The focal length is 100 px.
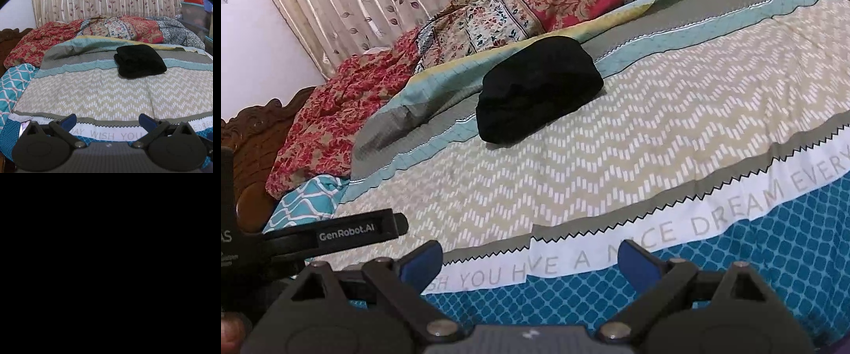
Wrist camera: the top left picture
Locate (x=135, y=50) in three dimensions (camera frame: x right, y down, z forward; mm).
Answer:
(121, -187, 417)

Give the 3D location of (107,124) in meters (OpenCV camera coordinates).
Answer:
(-0.006, 0.092, 0.269)

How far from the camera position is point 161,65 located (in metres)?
0.37

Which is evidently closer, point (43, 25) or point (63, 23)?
point (63, 23)

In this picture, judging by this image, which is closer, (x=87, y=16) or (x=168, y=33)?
(x=168, y=33)

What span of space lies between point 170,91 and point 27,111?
0.60 meters

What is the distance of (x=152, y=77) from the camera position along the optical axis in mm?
395

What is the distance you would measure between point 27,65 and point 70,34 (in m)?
0.46

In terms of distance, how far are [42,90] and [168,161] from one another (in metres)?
0.53

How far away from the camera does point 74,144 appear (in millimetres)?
58

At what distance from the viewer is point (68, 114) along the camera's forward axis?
0.987 feet

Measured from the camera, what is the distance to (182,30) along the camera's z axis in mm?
564

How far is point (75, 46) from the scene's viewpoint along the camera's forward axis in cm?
61.6

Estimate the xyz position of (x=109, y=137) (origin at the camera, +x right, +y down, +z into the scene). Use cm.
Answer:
(0.0, 11.9, 24.0)

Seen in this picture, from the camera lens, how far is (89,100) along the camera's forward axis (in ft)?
1.08

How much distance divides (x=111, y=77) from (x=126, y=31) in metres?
0.39

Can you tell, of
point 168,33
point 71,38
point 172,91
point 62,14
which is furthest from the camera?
point 62,14

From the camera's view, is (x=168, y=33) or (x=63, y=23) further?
(x=63, y=23)

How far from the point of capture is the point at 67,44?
0.63 meters

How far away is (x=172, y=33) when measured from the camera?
22.46 inches

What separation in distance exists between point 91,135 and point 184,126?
22.3cm

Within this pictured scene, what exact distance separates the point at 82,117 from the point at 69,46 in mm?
559

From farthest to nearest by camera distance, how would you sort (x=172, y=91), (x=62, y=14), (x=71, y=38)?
(x=62, y=14) → (x=71, y=38) → (x=172, y=91)
